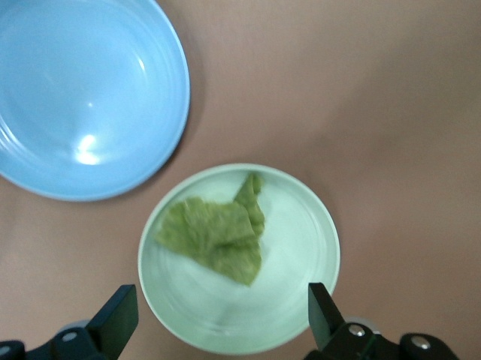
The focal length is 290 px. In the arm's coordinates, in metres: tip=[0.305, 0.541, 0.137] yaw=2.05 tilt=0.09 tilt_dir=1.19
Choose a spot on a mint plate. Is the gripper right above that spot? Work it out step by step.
Mint plate: at (305, 251)
Going straight down, the gripper lands at: (222, 220)
Offset right in the image: about 0.086 m
Offset up in the image: about -0.041 m
Image right, in the arm's axes = (cos(yaw), sin(yaw)) = (cos(2.05), sin(2.05)) = (-0.461, 0.887)
Image up, in the arm's axes = (-sin(yaw), cos(yaw)) = (-0.887, -0.461)
Move = offset right * image right + offset up * image up = 0.086 * (-0.461, 0.887) + (-0.041) * (-0.887, -0.461) = (-0.003, 0.095) m
Target = tip + move = (0.305, 0.541) + (-0.003, 0.095) = (0.302, 0.636) m
Distance to move = sqrt((-0.003)^2 + 0.095^2) = 0.095 m
Lined up (within 0.02 m)? 0.095 >= 0.02, so no
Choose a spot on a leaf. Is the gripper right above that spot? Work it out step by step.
Leaf: at (217, 241)
Going straight down, the gripper lands at: (222, 220)
Offset right in the image: about -0.005 m
Offset up in the image: about -0.020 m
Image right, in the arm's axes = (cos(yaw), sin(yaw)) = (cos(2.05), sin(2.05)) = (-0.461, 0.887)
Image up, in the arm's axes = (-sin(yaw), cos(yaw)) = (-0.887, -0.461)
Move = offset right * image right + offset up * image up = -0.005 * (-0.461, 0.887) + (-0.020) * (-0.887, -0.461) = (0.020, 0.005) m
Target = tip + move = (0.305, 0.541) + (0.020, 0.005) = (0.325, 0.546) m
Distance to move = sqrt(0.020^2 + 0.005^2) = 0.021 m
Lined up (within 0.02 m)? 0.021 >= 0.02, so no
